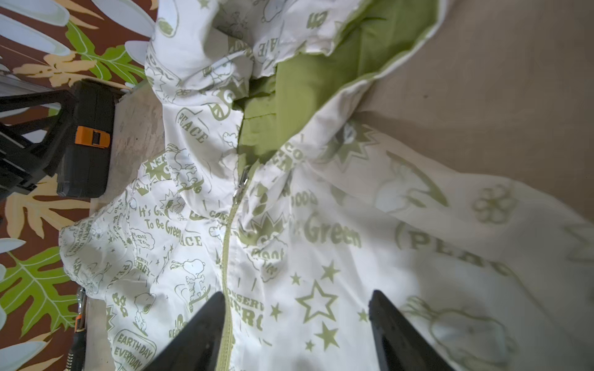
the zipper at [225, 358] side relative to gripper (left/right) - left
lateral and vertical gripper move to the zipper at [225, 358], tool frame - 0.062 m left and 0.121 m down
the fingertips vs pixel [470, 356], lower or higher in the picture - higher
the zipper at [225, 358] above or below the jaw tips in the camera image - below
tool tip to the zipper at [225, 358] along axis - 0.037 m
